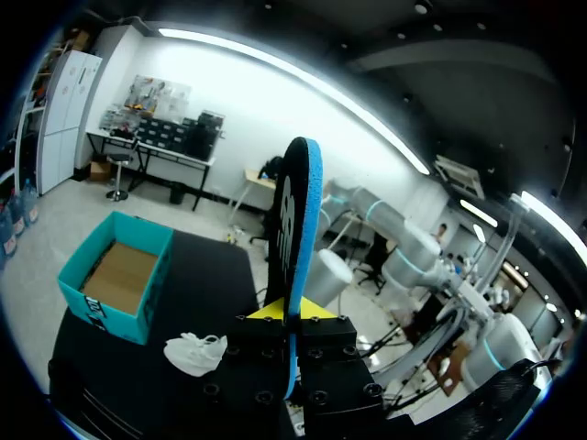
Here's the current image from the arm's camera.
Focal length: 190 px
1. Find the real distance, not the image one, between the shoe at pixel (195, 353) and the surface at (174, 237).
0.60 metres
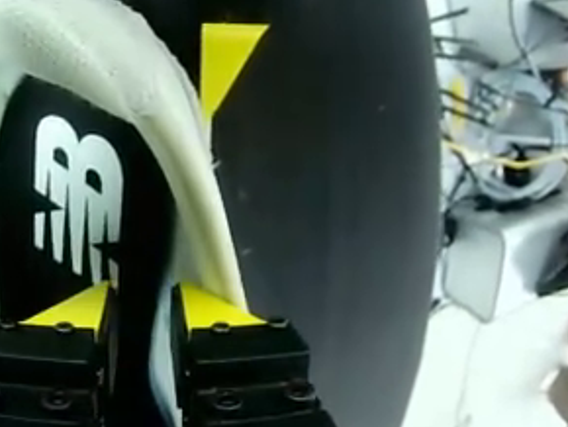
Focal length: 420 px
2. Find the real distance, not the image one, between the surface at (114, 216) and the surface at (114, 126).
0.03 metres
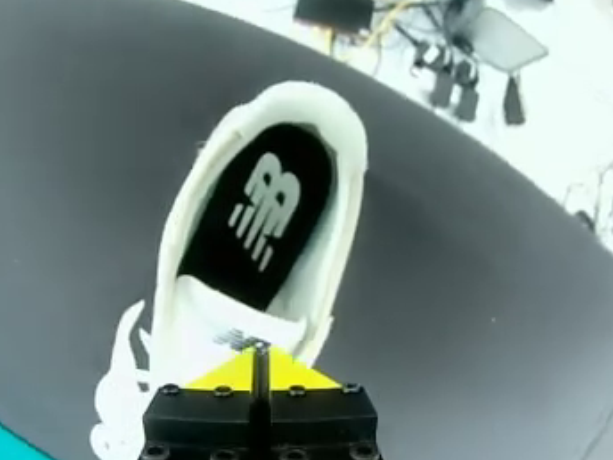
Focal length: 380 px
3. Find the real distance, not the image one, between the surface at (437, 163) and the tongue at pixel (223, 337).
0.19 metres
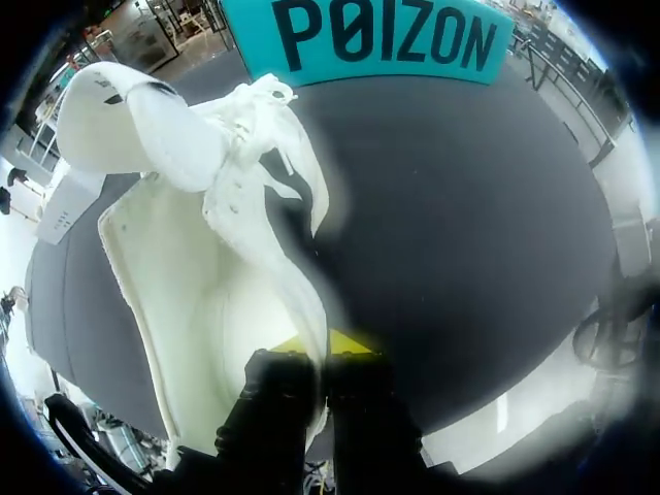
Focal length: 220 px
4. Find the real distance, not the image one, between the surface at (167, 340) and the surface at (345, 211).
0.18 metres
